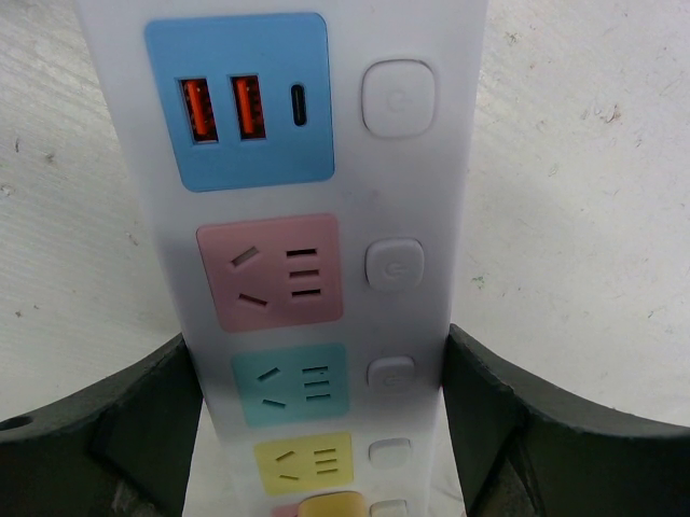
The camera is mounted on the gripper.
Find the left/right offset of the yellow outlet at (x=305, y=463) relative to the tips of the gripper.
left 0.3 inches

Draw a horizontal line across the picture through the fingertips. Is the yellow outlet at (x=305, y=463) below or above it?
below

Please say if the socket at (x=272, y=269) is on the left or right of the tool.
left

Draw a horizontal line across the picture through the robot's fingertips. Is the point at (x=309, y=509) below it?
yes

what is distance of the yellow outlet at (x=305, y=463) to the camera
5.9 inches

